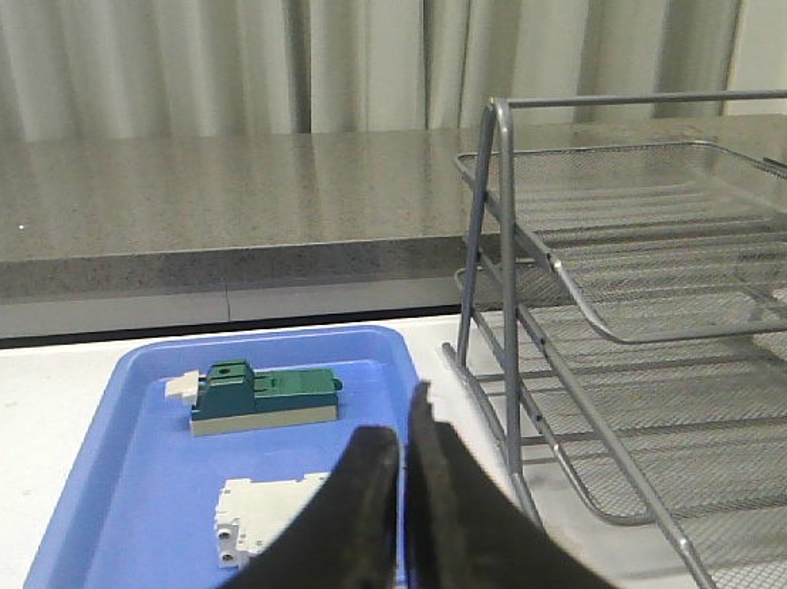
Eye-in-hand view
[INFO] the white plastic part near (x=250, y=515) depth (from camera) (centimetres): 43
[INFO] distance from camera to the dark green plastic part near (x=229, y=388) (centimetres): 56
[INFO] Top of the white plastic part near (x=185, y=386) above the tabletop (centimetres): 4
